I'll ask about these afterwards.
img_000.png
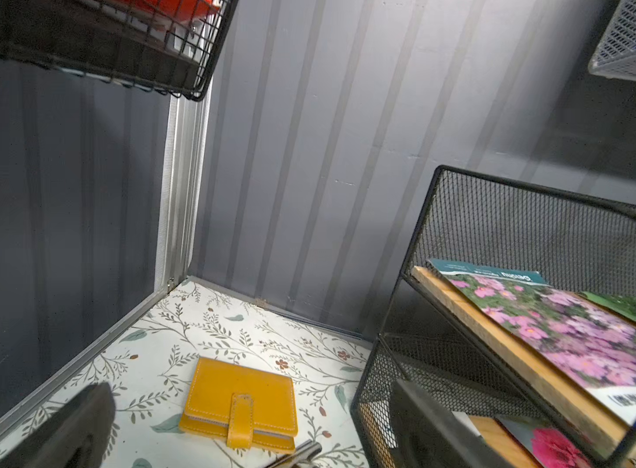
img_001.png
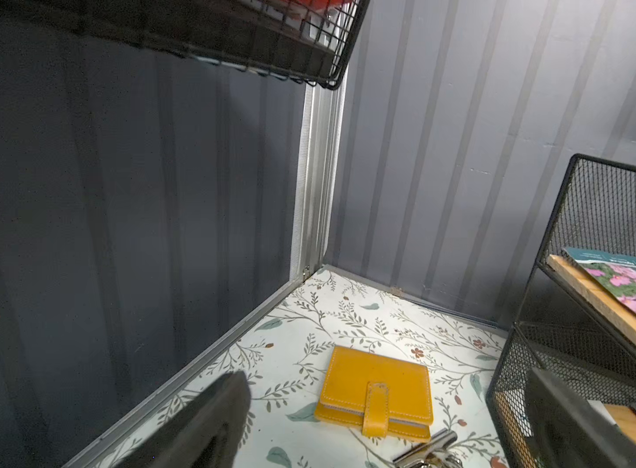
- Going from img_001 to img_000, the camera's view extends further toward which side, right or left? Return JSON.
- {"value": "right"}
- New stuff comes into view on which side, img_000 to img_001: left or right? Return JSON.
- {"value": "left"}
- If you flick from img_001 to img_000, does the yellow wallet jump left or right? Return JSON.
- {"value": "left"}
